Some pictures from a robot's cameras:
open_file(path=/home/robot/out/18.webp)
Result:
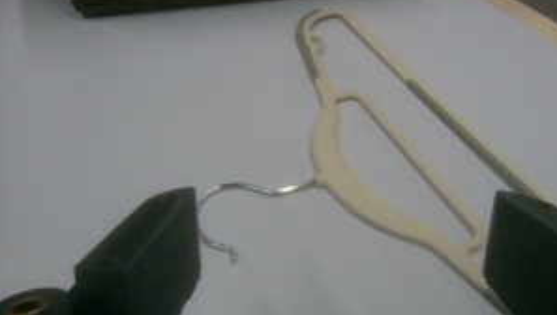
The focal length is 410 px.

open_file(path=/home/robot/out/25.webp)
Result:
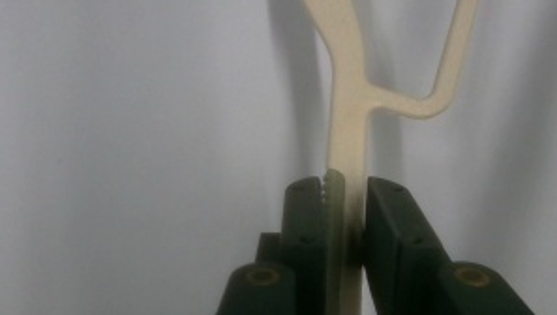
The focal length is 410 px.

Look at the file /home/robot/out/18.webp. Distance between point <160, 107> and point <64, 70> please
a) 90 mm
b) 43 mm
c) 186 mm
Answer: a
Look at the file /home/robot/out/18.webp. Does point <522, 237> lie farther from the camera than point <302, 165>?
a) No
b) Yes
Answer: a
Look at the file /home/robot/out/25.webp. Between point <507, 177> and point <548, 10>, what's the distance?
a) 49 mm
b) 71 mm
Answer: b
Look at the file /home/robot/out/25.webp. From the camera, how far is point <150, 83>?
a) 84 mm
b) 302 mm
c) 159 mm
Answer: c
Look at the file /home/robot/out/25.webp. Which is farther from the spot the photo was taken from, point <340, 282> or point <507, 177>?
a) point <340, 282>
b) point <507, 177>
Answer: b
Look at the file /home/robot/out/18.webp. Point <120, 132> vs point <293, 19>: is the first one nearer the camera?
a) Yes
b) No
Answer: a
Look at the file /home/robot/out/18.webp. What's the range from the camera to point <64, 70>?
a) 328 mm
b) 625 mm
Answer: a
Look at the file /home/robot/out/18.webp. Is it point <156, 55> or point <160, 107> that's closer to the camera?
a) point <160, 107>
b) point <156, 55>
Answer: a
